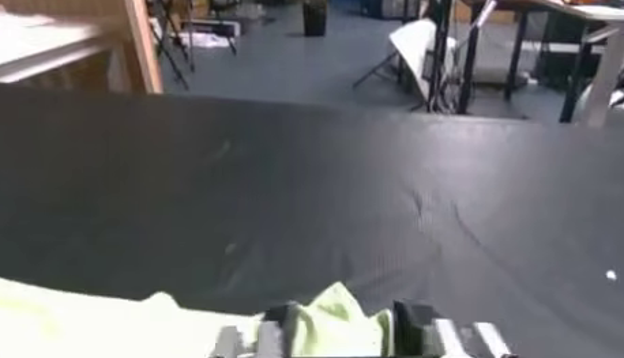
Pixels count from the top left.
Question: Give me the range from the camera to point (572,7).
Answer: around 1294 millimeters

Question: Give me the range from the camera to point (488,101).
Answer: around 3077 millimeters

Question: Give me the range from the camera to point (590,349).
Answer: around 223 millimeters

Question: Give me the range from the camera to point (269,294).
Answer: around 265 millimeters

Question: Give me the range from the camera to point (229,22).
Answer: around 4973 millimeters

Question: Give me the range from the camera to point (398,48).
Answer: around 3034 millimeters

